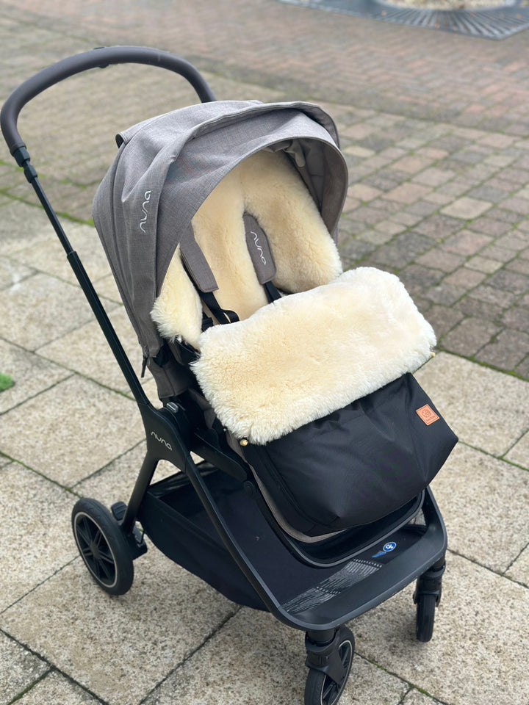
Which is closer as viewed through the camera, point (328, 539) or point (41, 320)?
point (328, 539)

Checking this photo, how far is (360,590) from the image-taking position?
2393 millimetres

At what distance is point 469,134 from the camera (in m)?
6.89

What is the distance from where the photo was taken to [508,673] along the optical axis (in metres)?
2.64

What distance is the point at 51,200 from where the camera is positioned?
5.96m

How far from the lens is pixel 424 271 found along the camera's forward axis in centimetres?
496

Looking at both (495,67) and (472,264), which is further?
(495,67)

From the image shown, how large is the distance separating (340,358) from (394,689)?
1.14 metres

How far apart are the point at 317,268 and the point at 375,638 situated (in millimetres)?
1303

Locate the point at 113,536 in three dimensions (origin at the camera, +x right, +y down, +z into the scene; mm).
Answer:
(-522, 637, 2771)

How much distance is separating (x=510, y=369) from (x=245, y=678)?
2.21 m

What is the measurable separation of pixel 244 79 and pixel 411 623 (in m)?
6.62

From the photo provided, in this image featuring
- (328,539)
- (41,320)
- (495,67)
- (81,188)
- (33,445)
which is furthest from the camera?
(495,67)

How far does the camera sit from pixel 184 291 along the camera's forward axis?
95.8 inches

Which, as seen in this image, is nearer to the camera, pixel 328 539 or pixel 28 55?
pixel 328 539

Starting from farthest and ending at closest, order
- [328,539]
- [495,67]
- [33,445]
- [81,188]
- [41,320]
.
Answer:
[495,67] → [81,188] → [41,320] → [33,445] → [328,539]

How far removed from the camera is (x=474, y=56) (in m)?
8.80

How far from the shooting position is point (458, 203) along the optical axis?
5.77m

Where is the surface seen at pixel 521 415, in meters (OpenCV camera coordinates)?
(1.22, 0.30, 3.81)

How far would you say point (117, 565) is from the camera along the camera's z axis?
2797 mm

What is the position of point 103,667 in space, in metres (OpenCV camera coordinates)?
(-0.54, 1.06, 2.70)

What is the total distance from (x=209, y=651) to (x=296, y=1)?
10326 mm

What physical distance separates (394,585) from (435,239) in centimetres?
336
